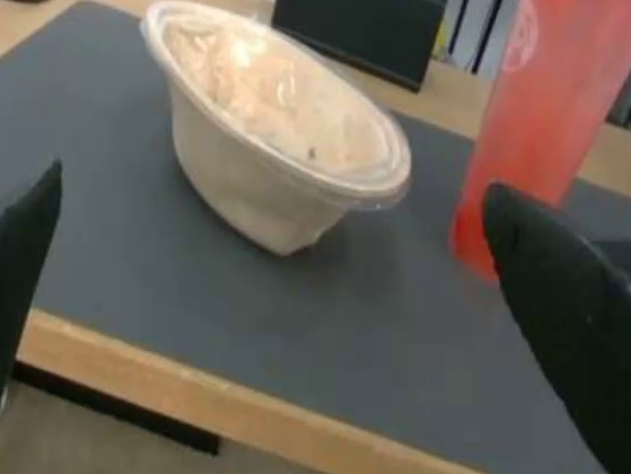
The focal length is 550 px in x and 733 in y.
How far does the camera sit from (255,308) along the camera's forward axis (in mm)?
294

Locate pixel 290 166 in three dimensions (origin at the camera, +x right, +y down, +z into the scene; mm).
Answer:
(-13, -27, 274)

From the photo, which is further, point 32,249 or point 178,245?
point 178,245

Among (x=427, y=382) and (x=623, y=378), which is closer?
(x=623, y=378)

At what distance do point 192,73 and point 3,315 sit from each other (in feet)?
0.997

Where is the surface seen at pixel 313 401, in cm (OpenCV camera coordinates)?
(-0.2, 5.7, 26.2)

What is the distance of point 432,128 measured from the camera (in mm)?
610

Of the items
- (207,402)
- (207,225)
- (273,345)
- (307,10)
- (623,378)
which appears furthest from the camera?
(307,10)

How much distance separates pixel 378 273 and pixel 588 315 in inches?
10.15

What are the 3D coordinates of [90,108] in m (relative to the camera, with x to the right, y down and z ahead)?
(-0.168, -0.072, 0.387)

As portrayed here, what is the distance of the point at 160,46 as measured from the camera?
302 mm

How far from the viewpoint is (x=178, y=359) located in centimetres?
24.8

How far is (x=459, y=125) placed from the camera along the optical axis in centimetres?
65.1

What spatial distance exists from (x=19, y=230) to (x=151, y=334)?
0.512ft

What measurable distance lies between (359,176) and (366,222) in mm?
103

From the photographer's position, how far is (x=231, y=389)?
25.0 centimetres

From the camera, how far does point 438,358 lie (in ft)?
1.050

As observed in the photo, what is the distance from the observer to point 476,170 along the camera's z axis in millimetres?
394

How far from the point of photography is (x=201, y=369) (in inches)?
9.84

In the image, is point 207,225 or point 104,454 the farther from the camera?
point 104,454

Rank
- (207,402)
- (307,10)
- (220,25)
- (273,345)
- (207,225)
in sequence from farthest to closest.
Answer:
(307,10), (220,25), (207,225), (273,345), (207,402)

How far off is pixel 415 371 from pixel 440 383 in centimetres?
1.4

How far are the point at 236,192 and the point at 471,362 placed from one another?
0.150m
